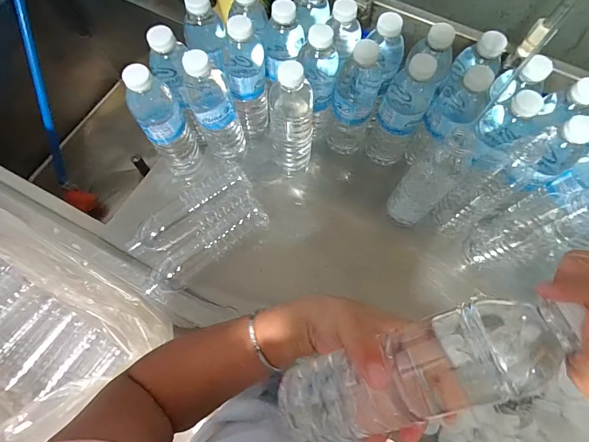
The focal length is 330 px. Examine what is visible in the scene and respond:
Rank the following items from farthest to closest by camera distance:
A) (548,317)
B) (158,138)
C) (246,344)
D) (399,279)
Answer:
(399,279) > (158,138) > (246,344) > (548,317)

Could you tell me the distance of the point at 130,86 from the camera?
39.2 cm

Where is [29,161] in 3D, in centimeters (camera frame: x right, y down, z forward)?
(-88.0, -19.7, 110.9)

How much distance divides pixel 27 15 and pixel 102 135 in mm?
373

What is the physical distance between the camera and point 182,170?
584 millimetres

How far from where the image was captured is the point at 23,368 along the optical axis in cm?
68.3

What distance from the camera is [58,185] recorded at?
1003mm

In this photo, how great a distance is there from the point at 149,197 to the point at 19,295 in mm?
401

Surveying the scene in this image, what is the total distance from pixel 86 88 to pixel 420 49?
1.106 m

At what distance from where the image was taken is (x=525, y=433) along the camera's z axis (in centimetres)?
42.5

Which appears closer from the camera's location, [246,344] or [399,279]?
[246,344]

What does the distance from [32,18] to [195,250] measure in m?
0.760

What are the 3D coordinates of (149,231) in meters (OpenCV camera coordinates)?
(-0.216, 0.016, 0.496)

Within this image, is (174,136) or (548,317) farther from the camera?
(174,136)

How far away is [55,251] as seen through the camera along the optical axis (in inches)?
21.42

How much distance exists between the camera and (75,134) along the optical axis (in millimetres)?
1044

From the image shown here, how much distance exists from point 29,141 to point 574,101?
4.586ft

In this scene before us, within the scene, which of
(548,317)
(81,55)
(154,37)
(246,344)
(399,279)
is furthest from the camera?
(81,55)

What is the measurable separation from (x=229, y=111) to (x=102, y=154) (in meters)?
0.828

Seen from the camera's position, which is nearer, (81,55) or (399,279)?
(399,279)

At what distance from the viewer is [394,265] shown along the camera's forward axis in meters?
0.535

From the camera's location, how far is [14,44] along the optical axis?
2.973ft

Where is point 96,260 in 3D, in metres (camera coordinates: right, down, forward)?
(-0.324, 0.065, 0.546)
